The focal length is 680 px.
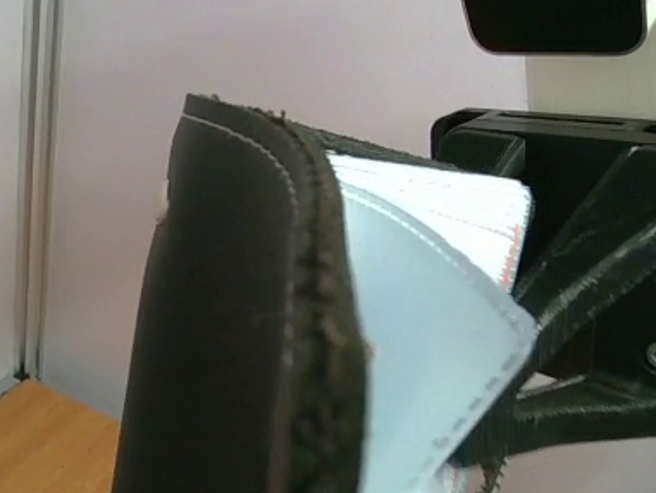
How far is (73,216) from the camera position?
32.33 inches

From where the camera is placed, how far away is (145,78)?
734 mm

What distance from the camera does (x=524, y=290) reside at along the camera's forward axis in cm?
13.0

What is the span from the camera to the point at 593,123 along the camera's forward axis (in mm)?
175

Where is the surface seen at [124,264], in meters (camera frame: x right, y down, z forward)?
(-0.252, 0.023, 0.822)

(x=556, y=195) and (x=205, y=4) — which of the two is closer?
(x=556, y=195)

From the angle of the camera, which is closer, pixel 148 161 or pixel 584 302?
pixel 584 302

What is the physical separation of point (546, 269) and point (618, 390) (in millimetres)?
45

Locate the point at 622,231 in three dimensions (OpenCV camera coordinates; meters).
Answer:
(0.057, -0.003, 0.135)

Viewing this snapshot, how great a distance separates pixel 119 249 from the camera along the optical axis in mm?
816

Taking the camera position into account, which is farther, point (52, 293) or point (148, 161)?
point (52, 293)

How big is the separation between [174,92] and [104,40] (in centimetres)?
9.7

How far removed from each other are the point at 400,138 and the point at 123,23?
321mm

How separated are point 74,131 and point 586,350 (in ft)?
2.39

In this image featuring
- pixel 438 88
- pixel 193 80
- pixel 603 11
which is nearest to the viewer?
pixel 603 11

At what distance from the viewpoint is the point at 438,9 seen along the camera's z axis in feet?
2.07

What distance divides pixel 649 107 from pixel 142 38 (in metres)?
0.64

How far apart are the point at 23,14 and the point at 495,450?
0.76 meters

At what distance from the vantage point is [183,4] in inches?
27.43

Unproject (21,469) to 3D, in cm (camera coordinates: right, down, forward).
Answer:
(-35.9, 26.1, 74.8)

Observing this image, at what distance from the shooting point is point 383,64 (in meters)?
0.66

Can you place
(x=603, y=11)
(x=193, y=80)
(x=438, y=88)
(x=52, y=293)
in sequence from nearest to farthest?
(x=603, y=11) < (x=438, y=88) < (x=193, y=80) < (x=52, y=293)

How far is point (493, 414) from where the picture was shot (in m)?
0.12
